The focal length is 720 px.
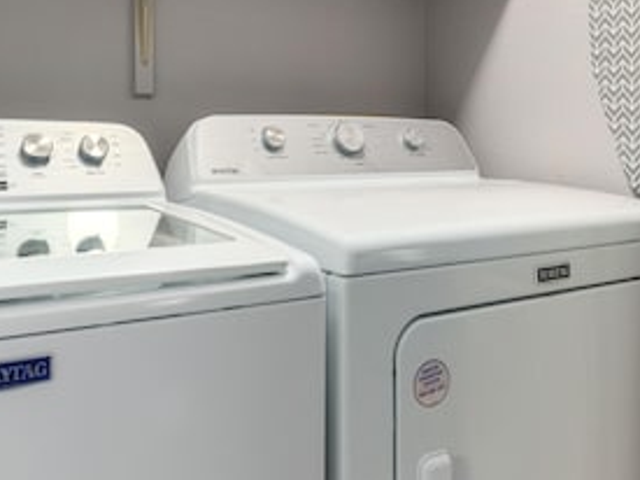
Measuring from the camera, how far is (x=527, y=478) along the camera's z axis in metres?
1.17

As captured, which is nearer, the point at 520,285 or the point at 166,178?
the point at 520,285

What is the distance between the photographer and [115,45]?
65.0 inches

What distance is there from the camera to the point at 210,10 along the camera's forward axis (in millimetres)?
1750

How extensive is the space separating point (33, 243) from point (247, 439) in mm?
404

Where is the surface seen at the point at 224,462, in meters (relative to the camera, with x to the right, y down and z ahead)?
(-0.12, 0.27, 0.91)

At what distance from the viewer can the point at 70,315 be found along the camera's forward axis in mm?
791

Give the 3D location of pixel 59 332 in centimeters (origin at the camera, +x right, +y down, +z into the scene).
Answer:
(-28, 10, 78)

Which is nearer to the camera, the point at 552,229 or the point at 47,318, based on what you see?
the point at 47,318

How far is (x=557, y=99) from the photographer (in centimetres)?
174

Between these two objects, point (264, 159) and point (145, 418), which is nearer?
point (145, 418)

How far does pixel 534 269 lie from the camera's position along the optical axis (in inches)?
44.7

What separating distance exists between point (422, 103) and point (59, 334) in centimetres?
159

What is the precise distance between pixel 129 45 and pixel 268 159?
1.47 ft

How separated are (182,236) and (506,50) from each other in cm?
117

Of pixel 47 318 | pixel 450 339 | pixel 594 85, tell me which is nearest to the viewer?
pixel 47 318

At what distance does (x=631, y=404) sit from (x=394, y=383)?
1.74 feet

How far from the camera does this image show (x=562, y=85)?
1.73 metres

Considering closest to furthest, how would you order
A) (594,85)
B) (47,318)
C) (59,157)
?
(47,318)
(59,157)
(594,85)

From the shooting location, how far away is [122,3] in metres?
1.65

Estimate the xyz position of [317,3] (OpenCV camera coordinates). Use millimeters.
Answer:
(-7, -648, 1909)

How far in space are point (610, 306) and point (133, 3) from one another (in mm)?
1221

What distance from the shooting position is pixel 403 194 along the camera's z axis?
1455mm
